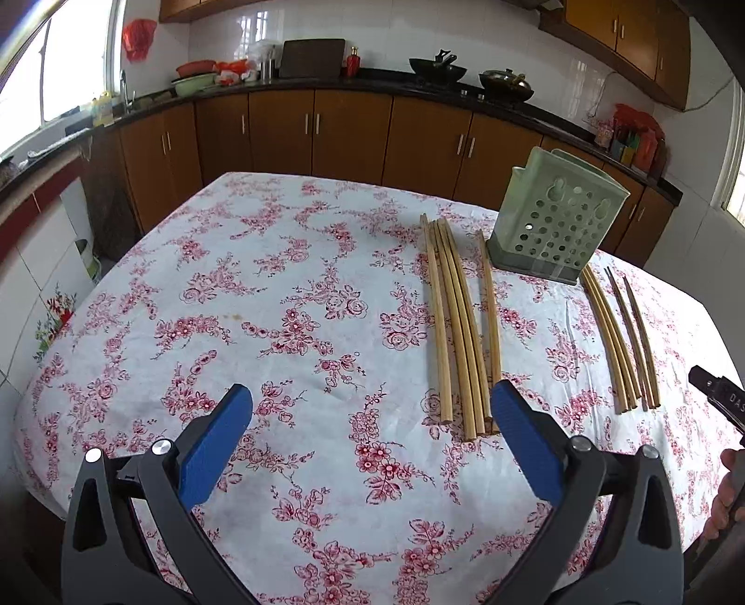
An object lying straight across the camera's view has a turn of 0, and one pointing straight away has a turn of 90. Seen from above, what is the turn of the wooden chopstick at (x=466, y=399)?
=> roughly 89 degrees
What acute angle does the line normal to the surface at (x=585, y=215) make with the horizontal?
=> roughly 5 degrees
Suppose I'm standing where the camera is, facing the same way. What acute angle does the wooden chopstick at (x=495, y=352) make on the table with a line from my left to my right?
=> roughly 77 degrees
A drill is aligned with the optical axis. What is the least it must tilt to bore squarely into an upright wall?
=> roughly 45 degrees
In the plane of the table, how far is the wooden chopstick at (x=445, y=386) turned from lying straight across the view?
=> roughly 86 degrees
